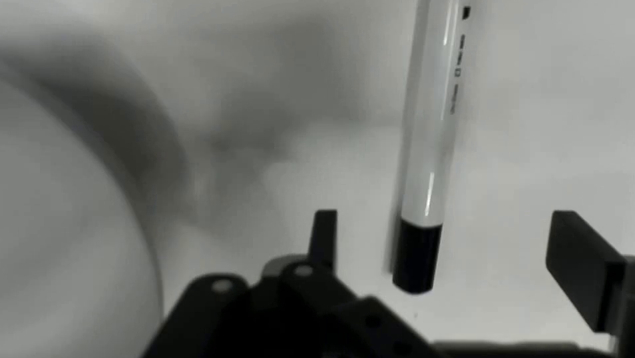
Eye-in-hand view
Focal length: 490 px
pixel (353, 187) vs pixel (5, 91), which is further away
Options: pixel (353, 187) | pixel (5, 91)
pixel (353, 187)
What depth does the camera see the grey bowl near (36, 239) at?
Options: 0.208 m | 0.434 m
0.208 m
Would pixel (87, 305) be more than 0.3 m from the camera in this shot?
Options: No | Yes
No
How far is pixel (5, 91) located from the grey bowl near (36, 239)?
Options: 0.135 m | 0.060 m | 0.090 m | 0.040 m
0.060 m
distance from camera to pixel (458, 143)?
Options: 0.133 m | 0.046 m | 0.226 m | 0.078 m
0.226 m
